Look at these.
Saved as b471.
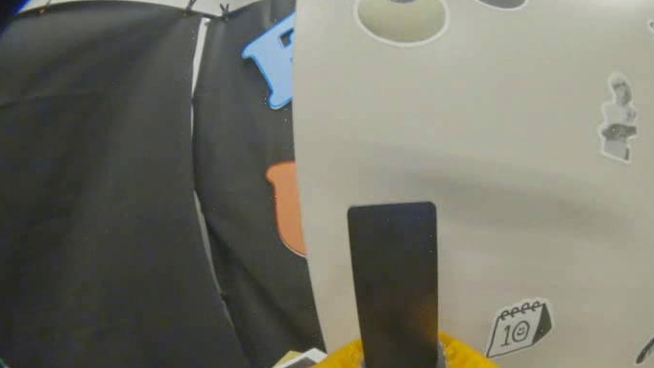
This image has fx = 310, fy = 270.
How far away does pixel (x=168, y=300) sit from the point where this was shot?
821 mm.
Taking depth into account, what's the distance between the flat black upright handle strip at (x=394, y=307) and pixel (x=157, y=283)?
936 mm.
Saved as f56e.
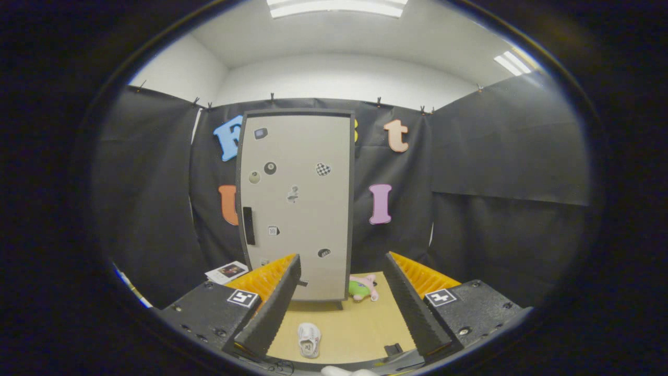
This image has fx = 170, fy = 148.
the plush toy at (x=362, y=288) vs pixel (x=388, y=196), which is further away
Pixel (x=388, y=196).
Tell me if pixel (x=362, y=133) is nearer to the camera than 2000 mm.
Yes.
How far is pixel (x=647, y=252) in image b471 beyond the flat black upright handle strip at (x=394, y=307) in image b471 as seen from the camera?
29 mm.
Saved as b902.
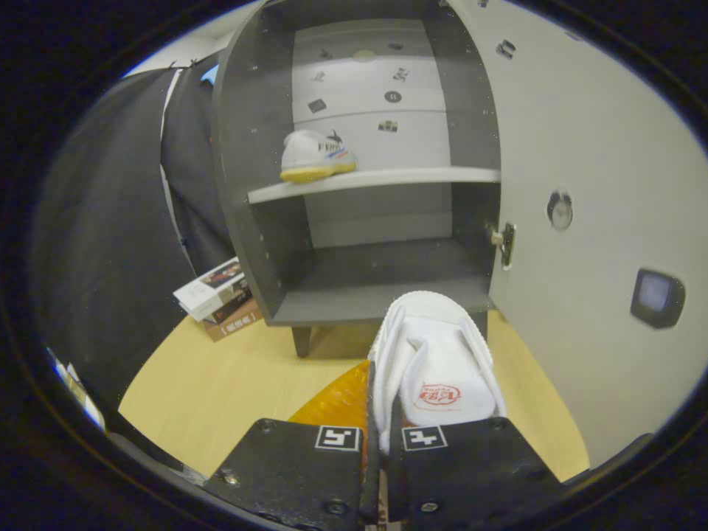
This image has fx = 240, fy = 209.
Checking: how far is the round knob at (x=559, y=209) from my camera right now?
151 mm.
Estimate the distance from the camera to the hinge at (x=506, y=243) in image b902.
255 mm.
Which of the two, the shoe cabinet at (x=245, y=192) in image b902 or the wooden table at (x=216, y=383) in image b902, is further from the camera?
The wooden table.
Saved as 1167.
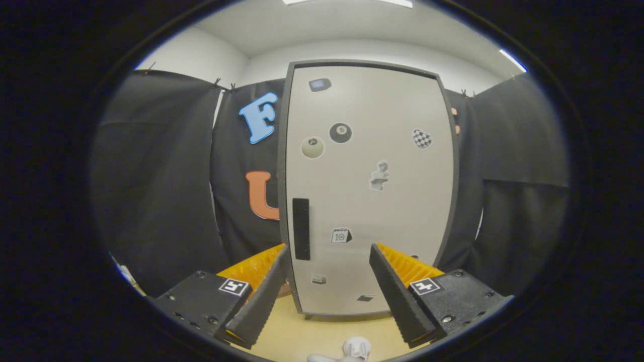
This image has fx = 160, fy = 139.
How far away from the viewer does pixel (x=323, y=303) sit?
372 mm.
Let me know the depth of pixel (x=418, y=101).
279 mm.
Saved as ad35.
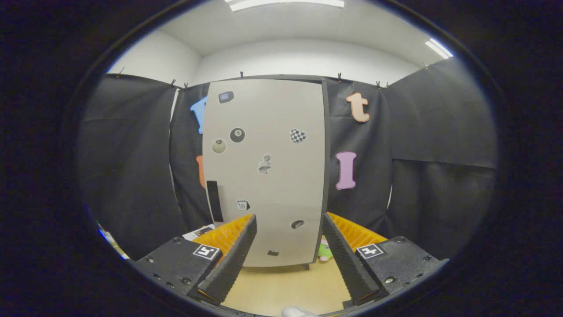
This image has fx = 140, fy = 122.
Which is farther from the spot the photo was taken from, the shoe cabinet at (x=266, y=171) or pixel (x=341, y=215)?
Pixel (x=341, y=215).
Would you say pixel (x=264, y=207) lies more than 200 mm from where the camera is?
Yes.
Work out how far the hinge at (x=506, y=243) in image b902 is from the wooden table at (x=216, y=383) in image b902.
573 mm.
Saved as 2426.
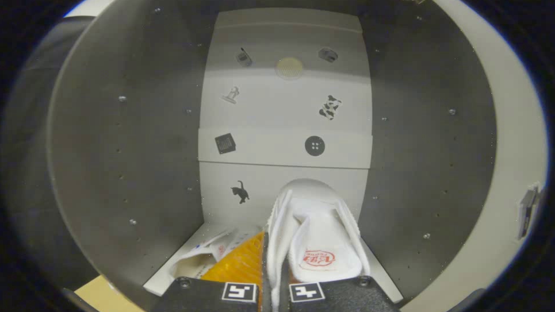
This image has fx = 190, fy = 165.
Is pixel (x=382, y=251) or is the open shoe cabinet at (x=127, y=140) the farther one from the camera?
Pixel (x=382, y=251).
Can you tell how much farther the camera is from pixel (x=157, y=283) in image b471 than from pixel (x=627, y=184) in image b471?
671 mm.
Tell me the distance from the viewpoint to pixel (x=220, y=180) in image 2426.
354 mm.
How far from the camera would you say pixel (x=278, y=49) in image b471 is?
963 mm.
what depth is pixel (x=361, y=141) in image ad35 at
954 mm.
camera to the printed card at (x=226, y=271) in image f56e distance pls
708 mm.
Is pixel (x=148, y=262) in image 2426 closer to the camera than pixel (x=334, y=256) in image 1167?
Yes.
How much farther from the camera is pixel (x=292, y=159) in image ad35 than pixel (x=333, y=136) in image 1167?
98 mm.
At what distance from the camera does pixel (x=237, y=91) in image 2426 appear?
341 mm.
